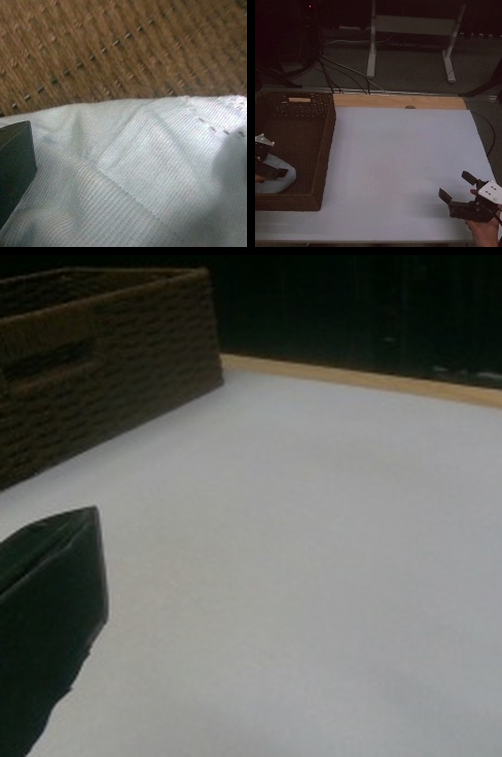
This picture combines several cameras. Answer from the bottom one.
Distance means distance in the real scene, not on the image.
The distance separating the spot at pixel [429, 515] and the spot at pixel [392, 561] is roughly 0.05 meters.
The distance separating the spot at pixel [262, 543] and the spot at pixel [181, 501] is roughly 0.08 meters.
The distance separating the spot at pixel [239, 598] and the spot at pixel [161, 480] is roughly 0.15 meters.
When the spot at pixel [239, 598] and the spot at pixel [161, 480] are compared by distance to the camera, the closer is the spot at pixel [239, 598].
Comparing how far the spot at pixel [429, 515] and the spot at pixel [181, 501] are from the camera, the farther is the spot at pixel [181, 501].
